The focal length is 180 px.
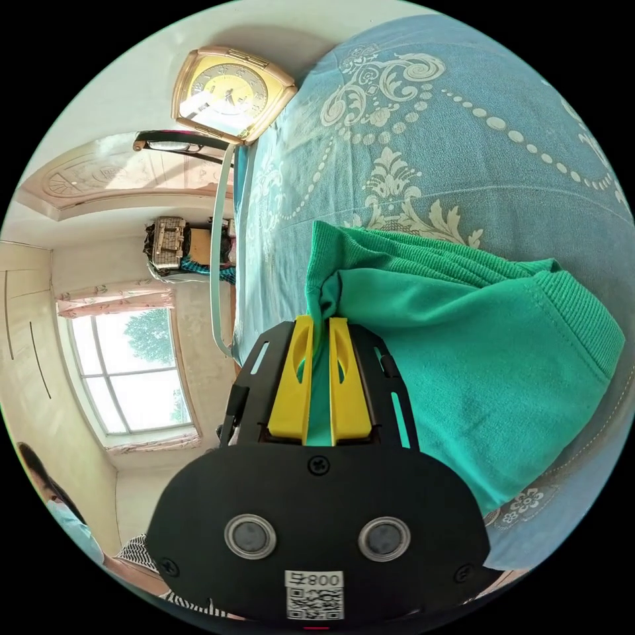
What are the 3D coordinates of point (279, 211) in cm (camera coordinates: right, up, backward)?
(-7.8, 23.6, -34.8)

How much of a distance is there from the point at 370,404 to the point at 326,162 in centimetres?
32.3

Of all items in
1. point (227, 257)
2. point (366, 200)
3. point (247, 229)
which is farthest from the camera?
point (227, 257)

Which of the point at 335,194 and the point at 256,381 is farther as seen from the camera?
the point at 335,194

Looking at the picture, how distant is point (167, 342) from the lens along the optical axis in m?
2.23

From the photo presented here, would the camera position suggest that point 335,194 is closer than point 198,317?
Yes

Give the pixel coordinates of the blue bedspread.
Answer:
(463, 132)

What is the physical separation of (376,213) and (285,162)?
0.30 metres

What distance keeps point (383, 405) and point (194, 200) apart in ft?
6.30

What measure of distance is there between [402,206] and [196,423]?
379.8 cm

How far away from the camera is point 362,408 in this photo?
2.64 inches

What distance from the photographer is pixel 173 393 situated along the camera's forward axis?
2.44 m

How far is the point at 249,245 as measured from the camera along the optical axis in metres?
0.50

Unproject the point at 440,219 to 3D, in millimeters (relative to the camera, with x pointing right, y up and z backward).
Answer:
(110, 91, -127)

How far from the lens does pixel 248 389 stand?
7.4 cm

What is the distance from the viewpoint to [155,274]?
146.4cm

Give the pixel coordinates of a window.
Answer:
[132,377]

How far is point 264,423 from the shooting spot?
62 millimetres

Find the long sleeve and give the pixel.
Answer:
(476, 357)

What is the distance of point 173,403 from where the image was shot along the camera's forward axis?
245.9 centimetres
